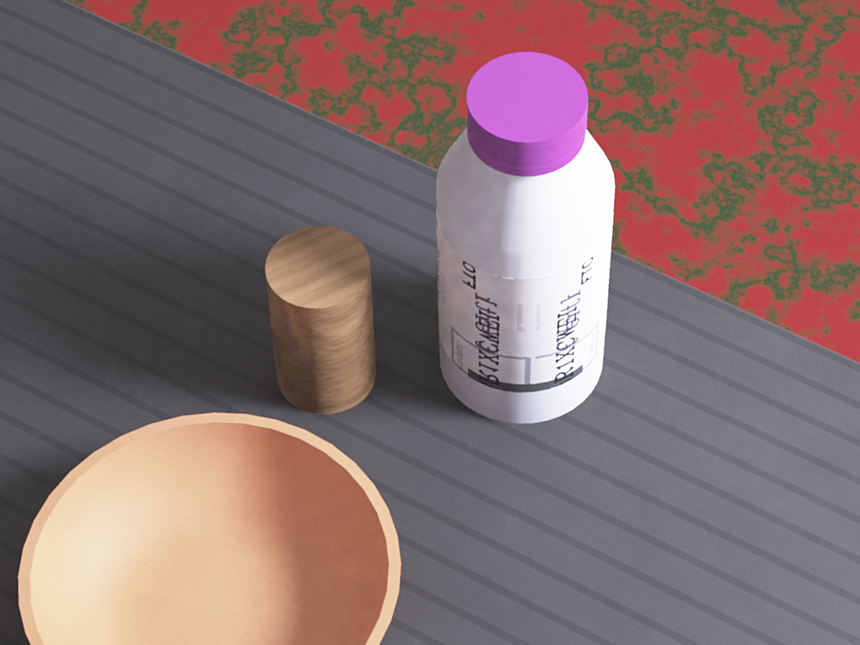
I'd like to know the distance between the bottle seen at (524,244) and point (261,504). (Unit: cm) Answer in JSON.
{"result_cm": 10.4}
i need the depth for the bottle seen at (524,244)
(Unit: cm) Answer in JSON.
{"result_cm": 64.0}
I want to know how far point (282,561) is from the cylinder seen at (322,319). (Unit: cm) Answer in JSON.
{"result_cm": 6.5}
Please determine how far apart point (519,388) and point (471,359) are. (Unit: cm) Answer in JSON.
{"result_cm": 1.6}
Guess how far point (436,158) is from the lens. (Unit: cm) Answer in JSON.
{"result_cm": 187.4}
